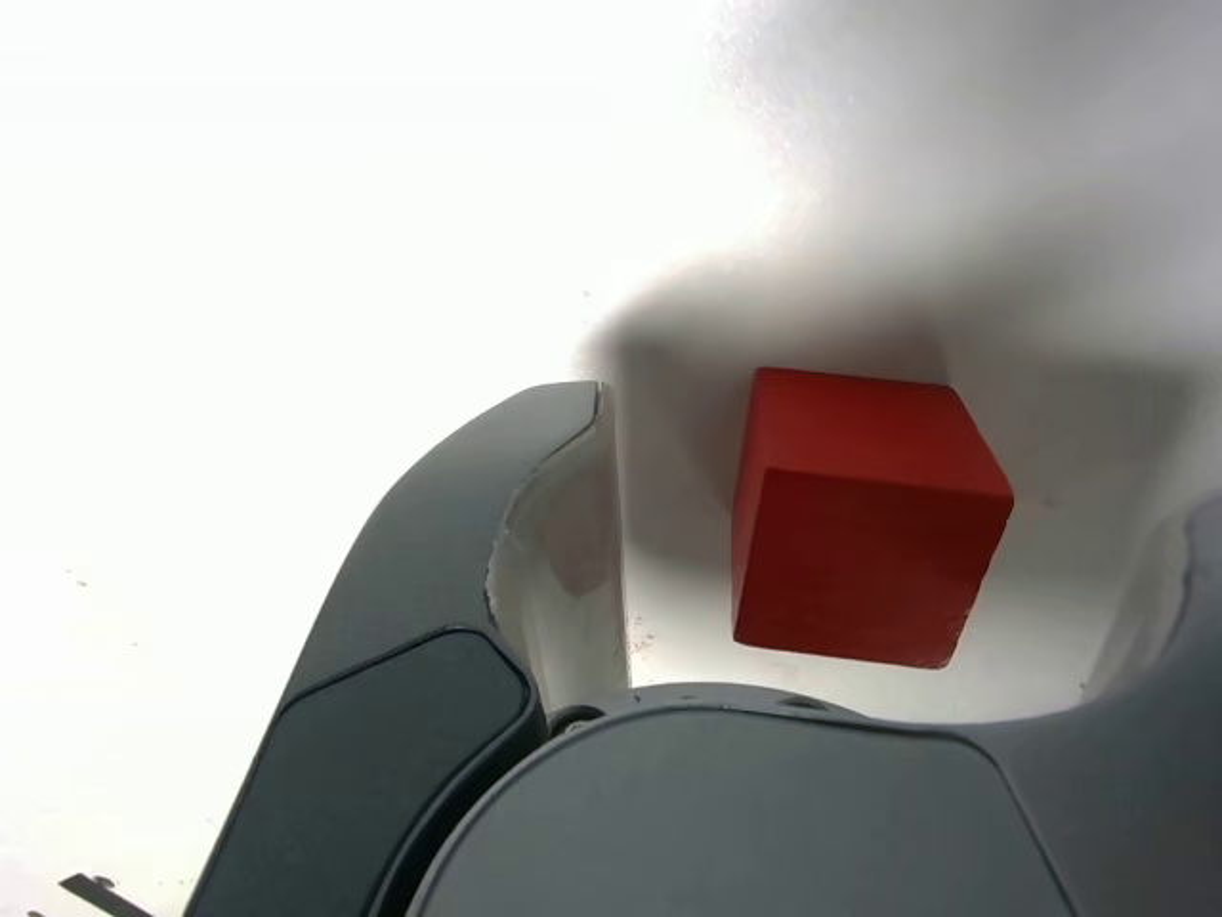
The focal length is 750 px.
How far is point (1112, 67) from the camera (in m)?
0.12
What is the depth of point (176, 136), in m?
0.15
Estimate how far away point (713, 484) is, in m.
0.17
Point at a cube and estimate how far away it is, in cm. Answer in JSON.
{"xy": [863, 516], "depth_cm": 12.5}
